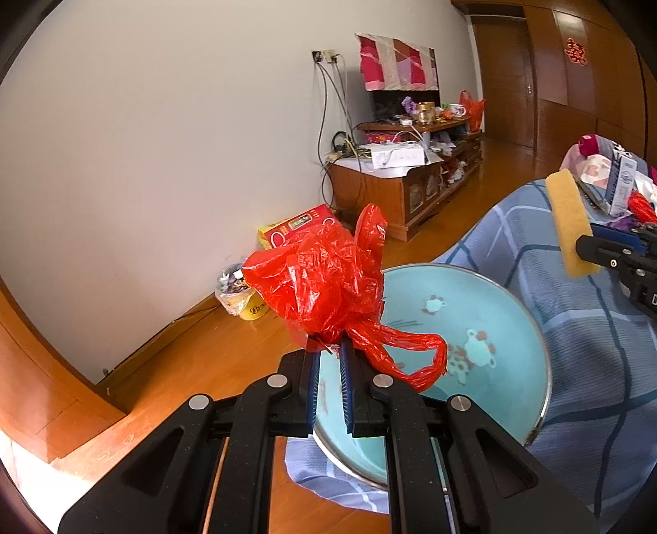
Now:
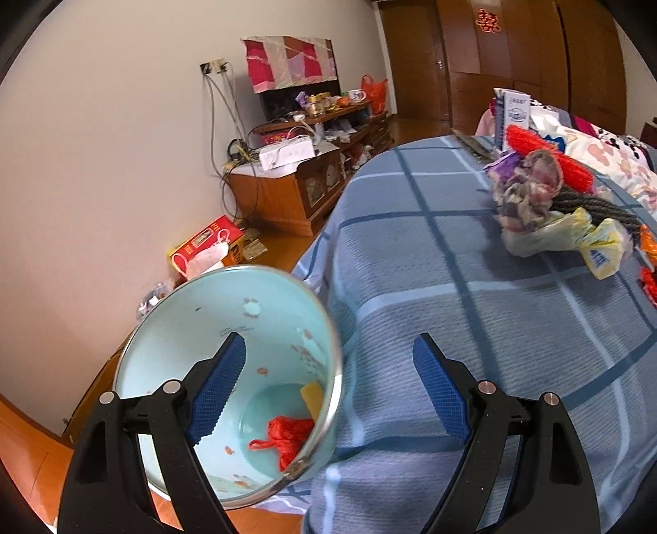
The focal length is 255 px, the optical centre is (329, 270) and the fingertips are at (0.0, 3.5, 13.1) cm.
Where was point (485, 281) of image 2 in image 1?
[615, 312]
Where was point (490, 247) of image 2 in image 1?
[613, 287]
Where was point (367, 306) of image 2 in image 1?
[559, 317]
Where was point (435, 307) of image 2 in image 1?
[597, 324]
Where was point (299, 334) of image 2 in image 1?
[468, 334]
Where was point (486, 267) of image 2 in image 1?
[614, 302]
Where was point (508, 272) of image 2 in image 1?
[625, 309]
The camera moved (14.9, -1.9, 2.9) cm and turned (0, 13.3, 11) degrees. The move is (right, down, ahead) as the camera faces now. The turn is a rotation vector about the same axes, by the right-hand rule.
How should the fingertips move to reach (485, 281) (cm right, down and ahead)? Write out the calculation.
Match in image 1: (615, 312)
Lens distortion: too large to triangulate
Depth by eye: about 16.3 cm
Right of the camera: about 11.5 cm
Down from the camera: about 0.8 cm
Offset = (right, down, depth) - fingertips = (11.5, 0.8, 16.3) - (0.0, 3.5, 13.1) = (11.5, -2.7, 3.2) cm
Is that point where the fingertips would close? no
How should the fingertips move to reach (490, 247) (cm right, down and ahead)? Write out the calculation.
Match in image 1: (613, 287)
Lens distortion: too large to triangulate
Depth by eye: about 19.3 cm
Right of the camera: about 14.3 cm
Down from the camera: about -2.1 cm
Offset = (right, down, depth) - fingertips = (14.3, -2.1, 19.3) - (0.0, 3.5, 13.1) = (14.3, -5.6, 6.2) cm
Is that point where the fingertips would close? no
